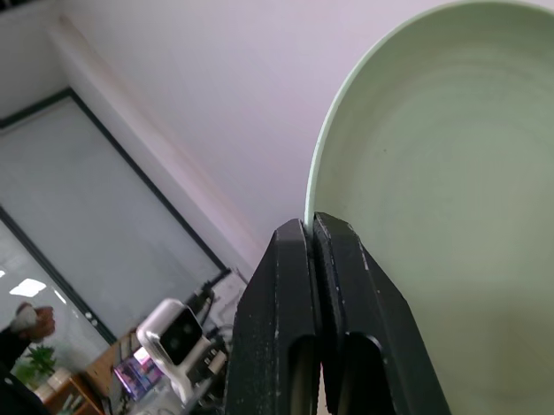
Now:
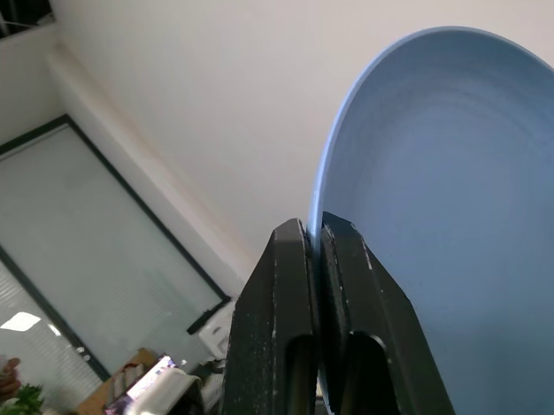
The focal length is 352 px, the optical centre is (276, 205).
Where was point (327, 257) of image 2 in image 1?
on the gripper
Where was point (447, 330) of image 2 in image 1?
hidden
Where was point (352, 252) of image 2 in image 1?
on the gripper
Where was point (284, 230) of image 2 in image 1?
on the gripper
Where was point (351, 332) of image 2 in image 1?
on the gripper
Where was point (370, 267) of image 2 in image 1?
on the gripper
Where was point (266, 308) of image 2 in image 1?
on the gripper
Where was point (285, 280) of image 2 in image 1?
on the gripper
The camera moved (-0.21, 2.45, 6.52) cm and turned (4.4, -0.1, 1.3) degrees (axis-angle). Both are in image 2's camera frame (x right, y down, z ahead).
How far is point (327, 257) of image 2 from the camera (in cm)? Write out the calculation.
Match in image 1: it moves with the camera, so can't triangulate
Estimated depth ≈ 7.5 cm
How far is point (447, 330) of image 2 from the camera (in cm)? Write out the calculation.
Match in image 1: hidden, so can't triangulate
Estimated depth ≈ 12.4 cm
